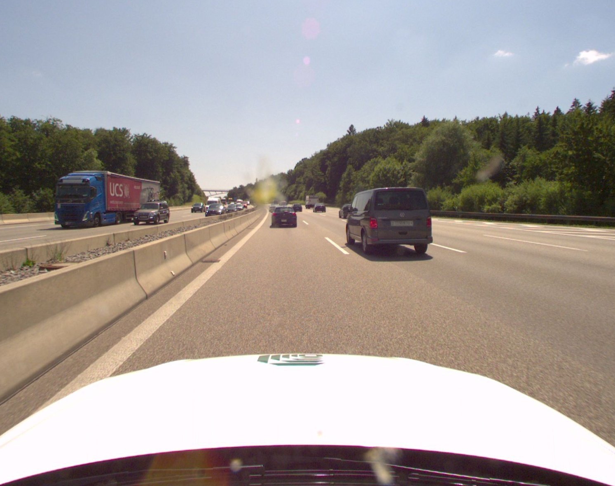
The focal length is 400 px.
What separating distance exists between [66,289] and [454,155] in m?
71.2

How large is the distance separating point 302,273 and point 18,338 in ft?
19.7

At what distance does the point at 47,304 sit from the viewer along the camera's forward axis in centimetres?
399

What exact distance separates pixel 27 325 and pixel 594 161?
43819 mm

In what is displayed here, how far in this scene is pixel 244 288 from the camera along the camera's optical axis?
748 cm

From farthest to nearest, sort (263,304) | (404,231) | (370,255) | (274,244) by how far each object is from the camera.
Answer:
(274,244), (370,255), (404,231), (263,304)

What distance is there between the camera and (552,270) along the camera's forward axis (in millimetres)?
9089

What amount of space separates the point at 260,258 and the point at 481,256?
20.4 feet

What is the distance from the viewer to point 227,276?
8.60 metres

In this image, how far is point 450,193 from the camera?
203 ft

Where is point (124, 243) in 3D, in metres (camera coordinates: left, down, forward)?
(4.74, 0.00, 10.11)

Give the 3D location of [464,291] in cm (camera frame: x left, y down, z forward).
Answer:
(-265, 79, 710)

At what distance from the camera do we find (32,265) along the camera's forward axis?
662 centimetres

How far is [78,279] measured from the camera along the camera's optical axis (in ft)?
15.1

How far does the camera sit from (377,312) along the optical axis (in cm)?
576

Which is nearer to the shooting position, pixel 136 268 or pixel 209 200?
pixel 136 268

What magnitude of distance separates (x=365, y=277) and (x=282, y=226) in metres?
20.2

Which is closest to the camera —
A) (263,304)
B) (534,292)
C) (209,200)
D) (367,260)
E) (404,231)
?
(263,304)

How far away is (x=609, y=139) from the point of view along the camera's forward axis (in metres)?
36.1

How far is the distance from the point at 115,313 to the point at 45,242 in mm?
2904

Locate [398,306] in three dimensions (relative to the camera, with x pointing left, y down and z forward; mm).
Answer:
(-1315, 895, 6088)

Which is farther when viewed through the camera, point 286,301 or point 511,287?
point 511,287

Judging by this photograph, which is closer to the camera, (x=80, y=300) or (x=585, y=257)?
(x=80, y=300)
